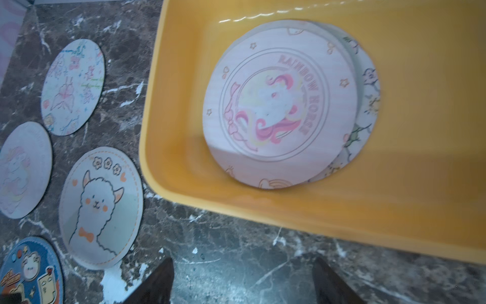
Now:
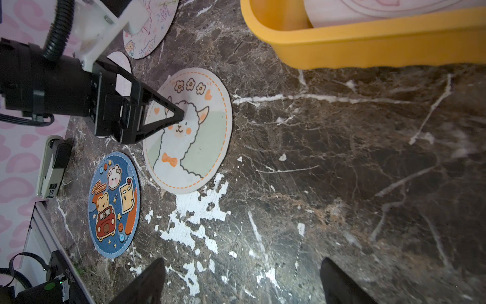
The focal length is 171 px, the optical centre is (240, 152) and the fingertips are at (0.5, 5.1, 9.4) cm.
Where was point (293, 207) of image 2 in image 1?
[204, 295]
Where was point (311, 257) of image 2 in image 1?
out of view
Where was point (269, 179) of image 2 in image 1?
[185, 270]
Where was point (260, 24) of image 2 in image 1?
[154, 181]
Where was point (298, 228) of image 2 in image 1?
out of view
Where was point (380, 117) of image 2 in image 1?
[256, 223]
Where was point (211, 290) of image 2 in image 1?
out of view
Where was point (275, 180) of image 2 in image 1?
[189, 271]
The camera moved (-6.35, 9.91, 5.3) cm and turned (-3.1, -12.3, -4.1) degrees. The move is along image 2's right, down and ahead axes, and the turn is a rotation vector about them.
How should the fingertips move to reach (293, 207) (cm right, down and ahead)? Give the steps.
Match in image 1: (204, 295)
Lens distortion: small, but non-square pixels can throw off triangulation
Depth: about 17.3 cm
Right of the camera: about 5.4 cm
Down from the camera: about 5.3 cm
From the fingertips = (right, down, depth) - fingertips = (5.4, 5.3, 17.3) - (0.5, 5.1, 9.4) = (4.9, 0.2, 7.9) cm
Between the fingers? no
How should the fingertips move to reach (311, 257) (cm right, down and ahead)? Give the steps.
Match in image 1: out of view, so can't triangulate
Depth: about 16.1 cm
Right of the camera: about 6.7 cm
Down from the camera: about 9.3 cm
From the fingertips = (right, down, depth) - fingertips = (6.7, 9.3, 16.1) - (0.5, 5.1, 9.4) = (6.2, 4.2, 6.7) cm
Between the fingers? no
